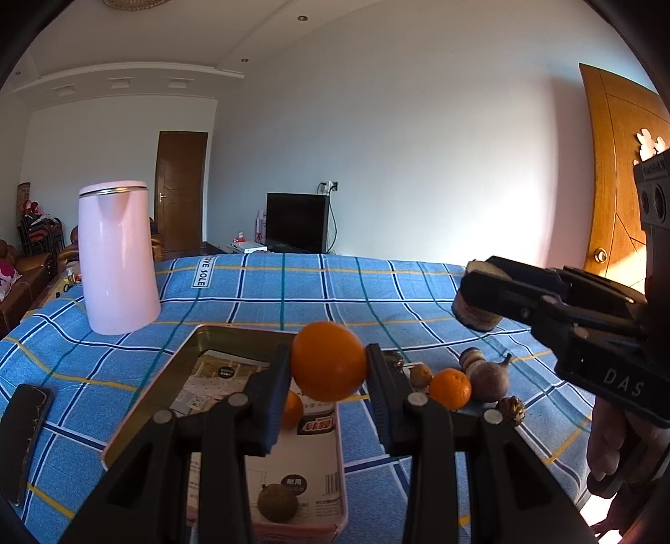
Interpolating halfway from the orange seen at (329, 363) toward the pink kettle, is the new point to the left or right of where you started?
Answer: left
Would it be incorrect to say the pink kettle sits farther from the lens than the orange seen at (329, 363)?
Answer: no
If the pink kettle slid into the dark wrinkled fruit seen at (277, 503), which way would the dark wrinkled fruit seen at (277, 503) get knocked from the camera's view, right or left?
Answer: right
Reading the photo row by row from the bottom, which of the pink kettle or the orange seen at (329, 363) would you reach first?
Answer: the orange
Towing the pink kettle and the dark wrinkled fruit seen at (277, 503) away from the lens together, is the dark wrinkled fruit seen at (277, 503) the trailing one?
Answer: yes
